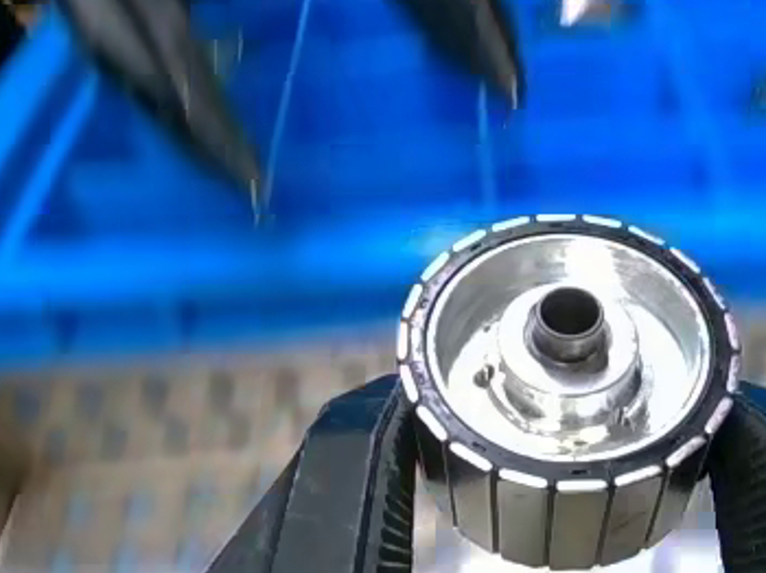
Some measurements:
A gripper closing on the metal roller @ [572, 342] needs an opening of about 33 mm.
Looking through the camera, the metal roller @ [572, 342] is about 84 mm away.
